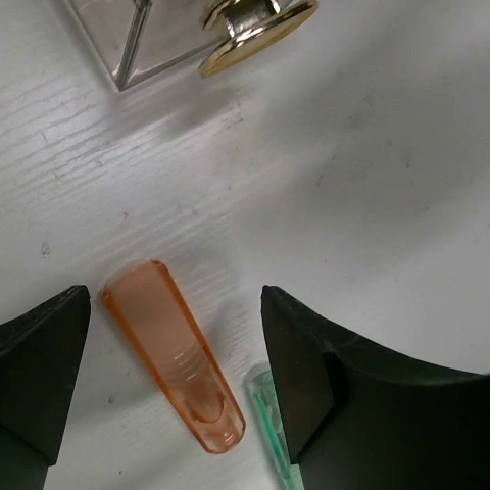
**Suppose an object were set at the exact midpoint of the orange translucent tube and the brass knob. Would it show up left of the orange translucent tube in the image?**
No.

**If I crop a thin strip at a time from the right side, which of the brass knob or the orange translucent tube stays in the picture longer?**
The orange translucent tube.

